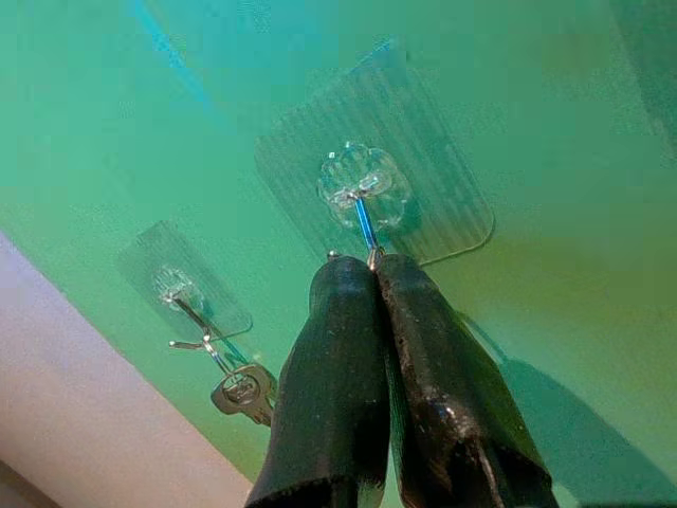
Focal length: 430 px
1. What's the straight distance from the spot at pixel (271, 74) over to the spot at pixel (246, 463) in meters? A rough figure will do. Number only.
0.26
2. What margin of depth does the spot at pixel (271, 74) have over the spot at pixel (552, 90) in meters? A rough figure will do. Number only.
0.02
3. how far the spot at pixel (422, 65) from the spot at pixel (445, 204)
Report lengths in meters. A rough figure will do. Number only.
0.04
